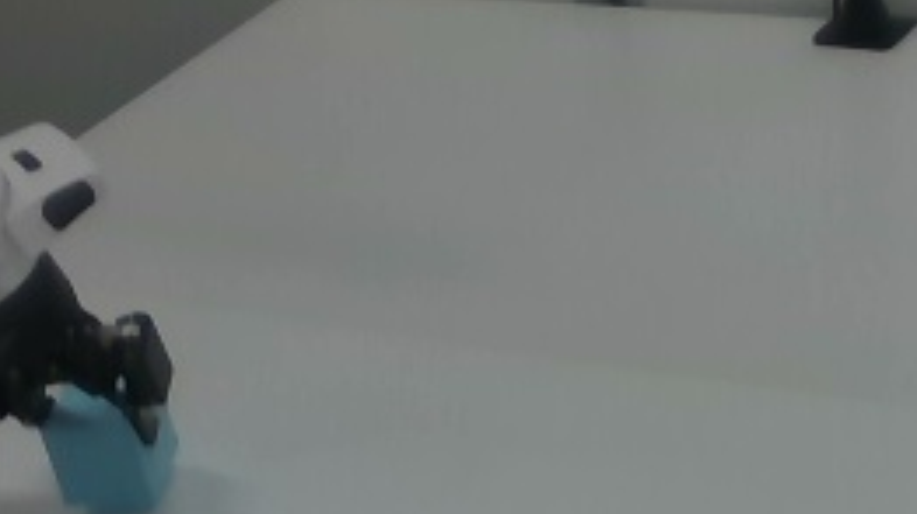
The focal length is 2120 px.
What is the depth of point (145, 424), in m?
1.32
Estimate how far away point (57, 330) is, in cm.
122.7
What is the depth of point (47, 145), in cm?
120.0
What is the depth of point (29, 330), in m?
1.21
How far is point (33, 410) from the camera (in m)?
1.31
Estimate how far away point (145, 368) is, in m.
1.26
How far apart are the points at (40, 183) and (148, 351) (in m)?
0.14
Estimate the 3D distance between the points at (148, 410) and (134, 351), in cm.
7.1
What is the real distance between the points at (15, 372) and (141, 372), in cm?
7.4
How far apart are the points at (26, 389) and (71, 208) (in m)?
0.14
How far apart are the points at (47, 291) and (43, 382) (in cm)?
8.9
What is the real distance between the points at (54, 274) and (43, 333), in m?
0.04
